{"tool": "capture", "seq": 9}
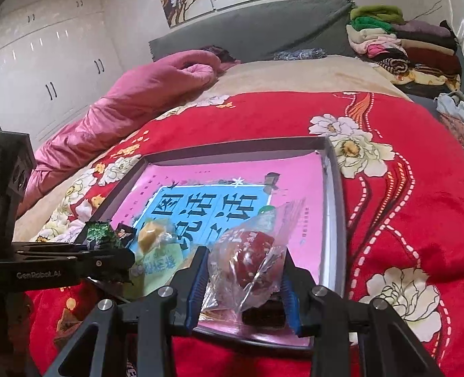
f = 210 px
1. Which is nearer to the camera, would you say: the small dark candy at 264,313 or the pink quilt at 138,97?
The small dark candy.
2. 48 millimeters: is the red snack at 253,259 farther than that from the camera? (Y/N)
Y.
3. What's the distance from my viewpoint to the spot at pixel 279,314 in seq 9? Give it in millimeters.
105 millimeters.
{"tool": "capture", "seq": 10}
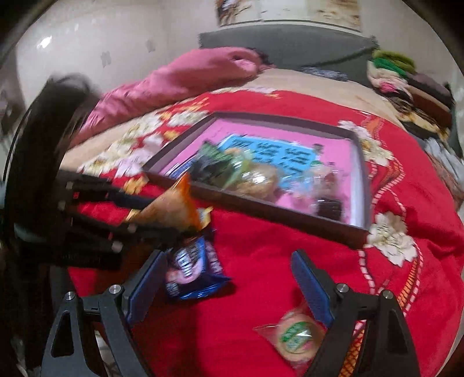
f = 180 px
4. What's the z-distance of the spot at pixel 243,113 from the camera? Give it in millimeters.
344 millimeters.
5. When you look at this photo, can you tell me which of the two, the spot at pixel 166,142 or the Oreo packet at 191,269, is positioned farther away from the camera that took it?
The spot at pixel 166,142.
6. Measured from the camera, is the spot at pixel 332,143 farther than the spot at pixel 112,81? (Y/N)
N.
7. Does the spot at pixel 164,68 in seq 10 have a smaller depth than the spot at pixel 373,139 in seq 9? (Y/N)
N.
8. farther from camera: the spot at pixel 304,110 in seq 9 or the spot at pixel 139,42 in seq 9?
The spot at pixel 139,42 in seq 9.
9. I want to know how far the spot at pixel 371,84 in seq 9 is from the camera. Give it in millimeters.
508 millimeters.
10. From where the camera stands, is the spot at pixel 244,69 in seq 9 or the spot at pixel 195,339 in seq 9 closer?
The spot at pixel 195,339 in seq 9.
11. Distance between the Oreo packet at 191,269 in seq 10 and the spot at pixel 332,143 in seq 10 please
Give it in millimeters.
296 millimeters.
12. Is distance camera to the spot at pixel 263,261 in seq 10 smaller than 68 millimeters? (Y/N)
N.
